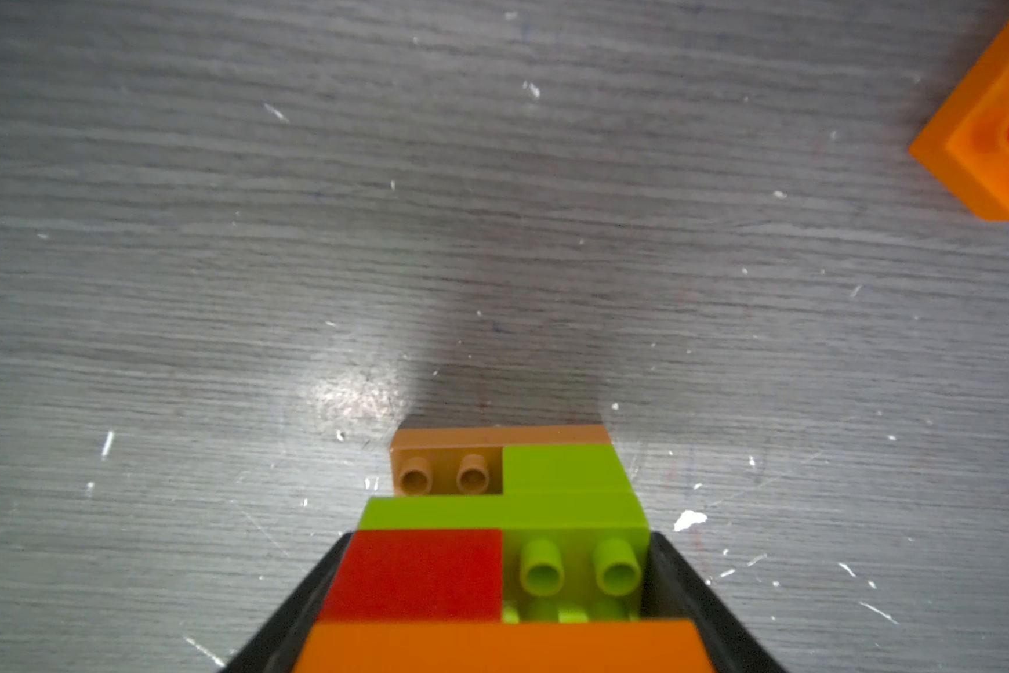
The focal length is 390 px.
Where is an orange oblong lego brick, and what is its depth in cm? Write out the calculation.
Position in the image: (423, 646)
Edge pixels: (304, 646), (703, 646)
Size in the image = 703 - 304 = 399 px
True size ≈ 6.2 cm
Depth = focal length * true size / size in the image = 390 * 6.2 / 399 = 6.1 cm
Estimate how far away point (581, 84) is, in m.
0.09
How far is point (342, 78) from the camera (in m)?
0.09
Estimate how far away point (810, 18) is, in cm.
8.8
